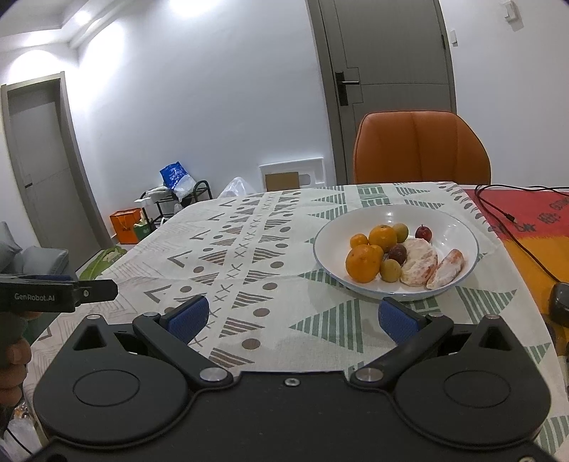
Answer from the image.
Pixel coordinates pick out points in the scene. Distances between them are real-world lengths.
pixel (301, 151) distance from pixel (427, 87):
0.99 m
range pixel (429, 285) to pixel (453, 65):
1.75 m
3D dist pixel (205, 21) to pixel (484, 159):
1.95 m
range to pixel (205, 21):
1.39 m
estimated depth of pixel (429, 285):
0.25 m
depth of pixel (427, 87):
1.37 m
